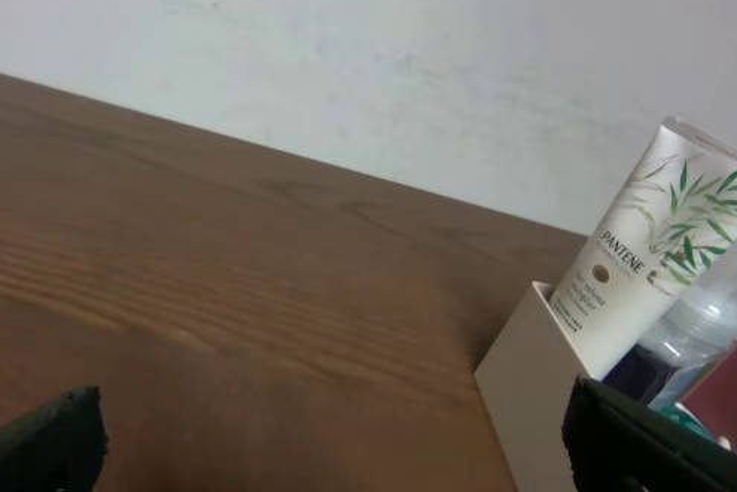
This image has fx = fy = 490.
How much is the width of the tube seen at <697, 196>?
5.6 centimetres

